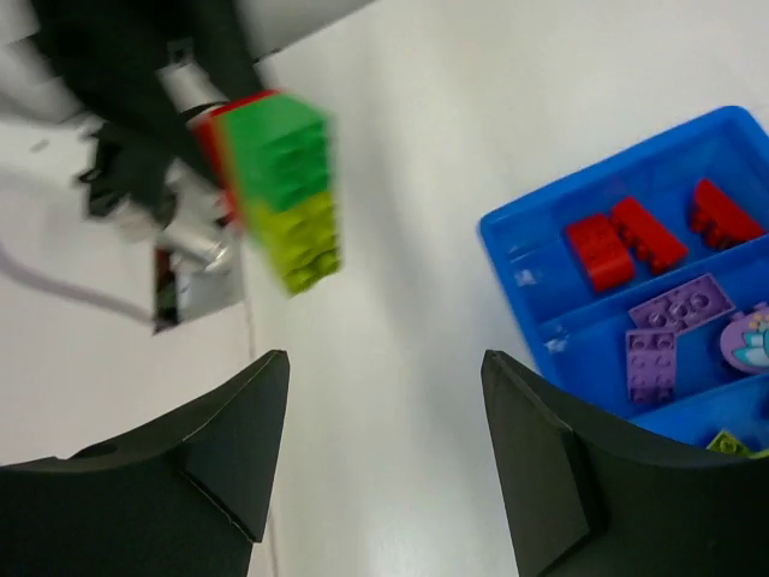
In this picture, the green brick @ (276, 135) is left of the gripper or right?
left

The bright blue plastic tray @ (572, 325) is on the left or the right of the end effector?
right

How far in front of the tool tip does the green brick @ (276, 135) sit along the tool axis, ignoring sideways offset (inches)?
2.8in

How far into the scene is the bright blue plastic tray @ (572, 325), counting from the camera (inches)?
14.4in

